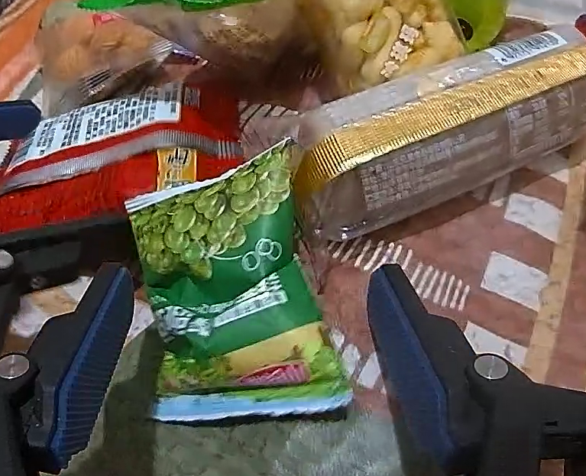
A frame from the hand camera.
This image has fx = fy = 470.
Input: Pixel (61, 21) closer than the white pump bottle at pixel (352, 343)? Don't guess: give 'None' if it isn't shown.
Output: None
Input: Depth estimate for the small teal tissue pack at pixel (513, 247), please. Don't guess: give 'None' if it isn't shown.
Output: None
Input: Is a green pea bag visible?
Output: yes
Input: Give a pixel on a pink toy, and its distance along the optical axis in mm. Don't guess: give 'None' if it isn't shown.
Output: None
Input: Please verify whether the lens is less than 230 mm from the gold-edged cracker pack at pixel (453, 127). Don't guess: give 'None' if it isn't shown.
Output: yes
